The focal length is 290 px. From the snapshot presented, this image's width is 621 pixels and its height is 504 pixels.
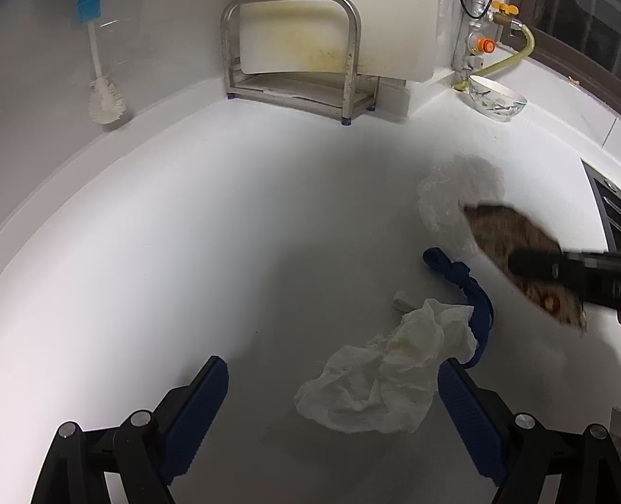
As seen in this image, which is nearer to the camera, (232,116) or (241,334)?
(241,334)

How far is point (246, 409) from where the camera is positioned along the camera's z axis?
13.4cm

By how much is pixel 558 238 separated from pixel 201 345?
13.20 inches

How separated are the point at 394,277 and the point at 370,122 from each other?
24.2 centimetres

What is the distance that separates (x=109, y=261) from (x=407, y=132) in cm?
35.1

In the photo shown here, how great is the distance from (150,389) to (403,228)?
0.209 meters

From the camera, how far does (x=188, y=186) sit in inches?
10.02

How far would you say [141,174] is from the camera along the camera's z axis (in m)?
0.275

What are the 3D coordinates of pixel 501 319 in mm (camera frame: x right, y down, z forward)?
(131, 44, 166)

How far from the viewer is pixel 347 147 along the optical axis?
0.296 meters

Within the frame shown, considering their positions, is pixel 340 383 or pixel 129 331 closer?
pixel 340 383

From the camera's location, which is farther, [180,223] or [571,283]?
[180,223]

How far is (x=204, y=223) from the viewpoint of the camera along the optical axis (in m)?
0.222

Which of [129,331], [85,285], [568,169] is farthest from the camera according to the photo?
[568,169]

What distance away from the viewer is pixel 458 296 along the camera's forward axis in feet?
0.585

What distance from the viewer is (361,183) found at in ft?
0.834

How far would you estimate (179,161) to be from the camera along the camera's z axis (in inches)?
11.26

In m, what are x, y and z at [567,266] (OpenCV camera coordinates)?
(0.129, 0.004, 0.104)

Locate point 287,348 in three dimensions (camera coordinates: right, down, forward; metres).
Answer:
(-0.013, 0.054, 0.157)

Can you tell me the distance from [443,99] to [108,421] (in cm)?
61.4

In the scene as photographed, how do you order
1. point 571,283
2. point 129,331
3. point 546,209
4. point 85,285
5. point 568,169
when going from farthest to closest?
point 568,169
point 546,209
point 85,285
point 129,331
point 571,283

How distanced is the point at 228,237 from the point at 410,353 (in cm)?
14.9

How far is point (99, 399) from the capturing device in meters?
0.129
